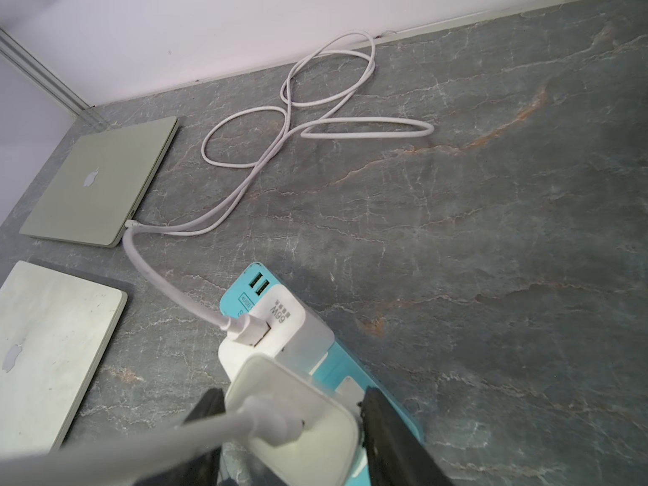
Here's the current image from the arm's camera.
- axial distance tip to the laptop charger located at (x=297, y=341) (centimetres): 5
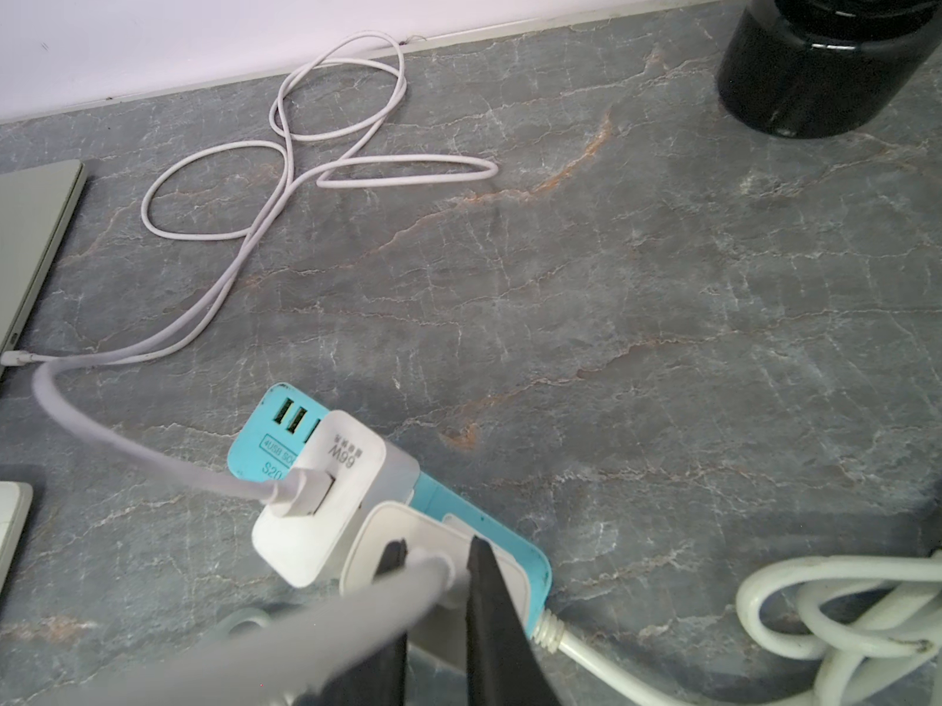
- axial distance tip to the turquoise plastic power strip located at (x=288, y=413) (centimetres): 10
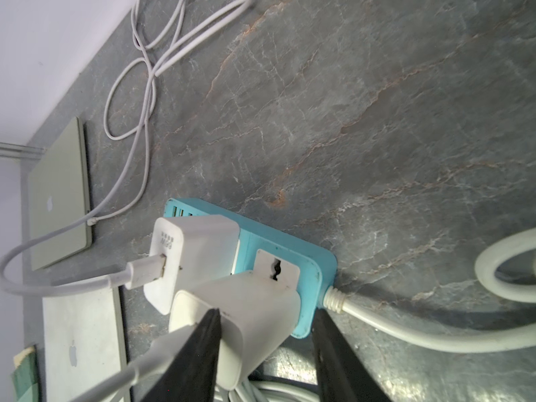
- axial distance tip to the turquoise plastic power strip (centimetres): 5
